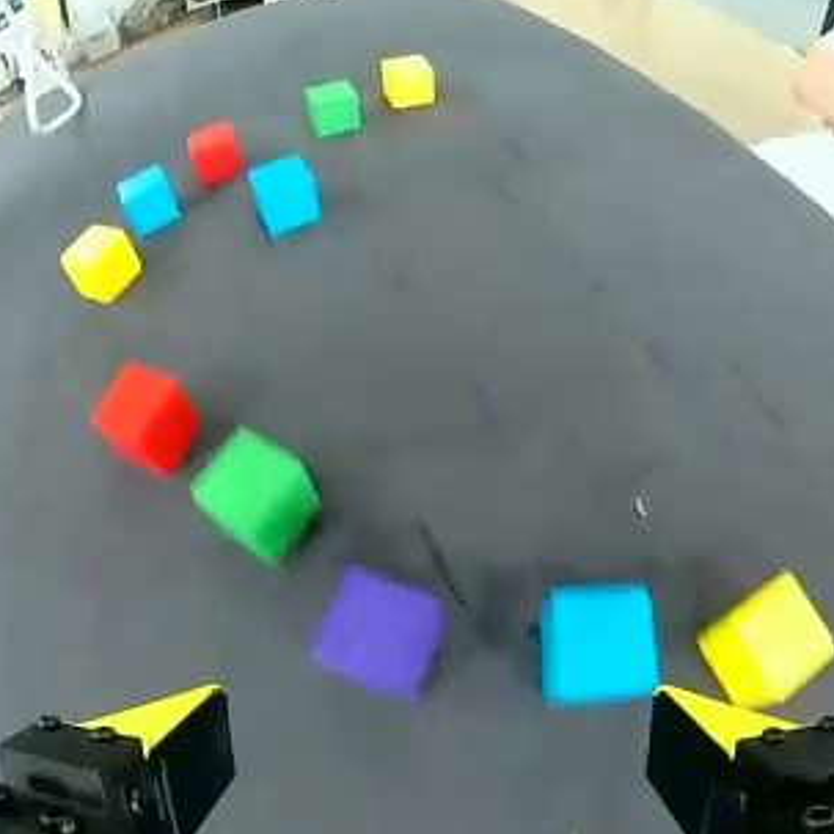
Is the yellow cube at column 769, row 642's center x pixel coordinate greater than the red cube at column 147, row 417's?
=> Yes.
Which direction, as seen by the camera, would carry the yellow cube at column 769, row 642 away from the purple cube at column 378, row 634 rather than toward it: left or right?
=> Right.
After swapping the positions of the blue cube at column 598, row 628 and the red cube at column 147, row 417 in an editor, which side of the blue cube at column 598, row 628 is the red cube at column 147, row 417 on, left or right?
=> Right.
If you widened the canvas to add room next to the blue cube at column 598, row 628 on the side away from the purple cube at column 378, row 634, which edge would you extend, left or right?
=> Right.
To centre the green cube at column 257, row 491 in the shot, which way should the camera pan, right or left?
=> Left.
